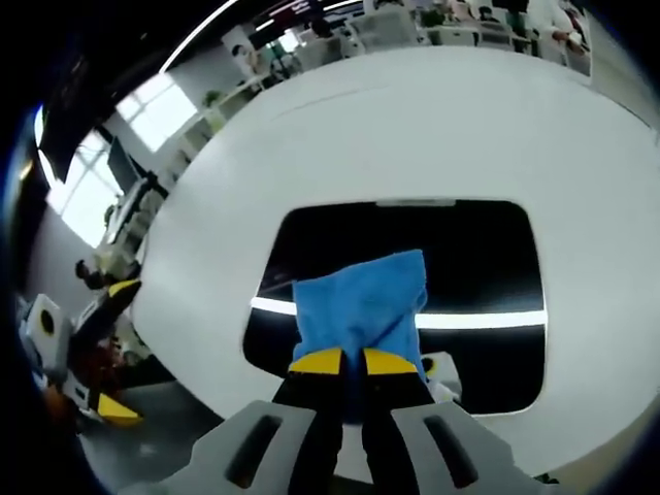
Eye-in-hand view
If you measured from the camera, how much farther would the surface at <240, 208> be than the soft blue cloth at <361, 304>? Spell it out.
one hundred sixty-seven millimetres
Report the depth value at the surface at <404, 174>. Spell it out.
one hundred ninety-nine millimetres
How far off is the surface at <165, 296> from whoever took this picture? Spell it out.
two hundred fifty-eight millimetres
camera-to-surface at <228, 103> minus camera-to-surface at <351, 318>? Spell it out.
two thousand five hundred eighty-four millimetres
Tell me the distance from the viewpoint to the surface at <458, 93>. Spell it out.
two hundred fifty-nine millimetres
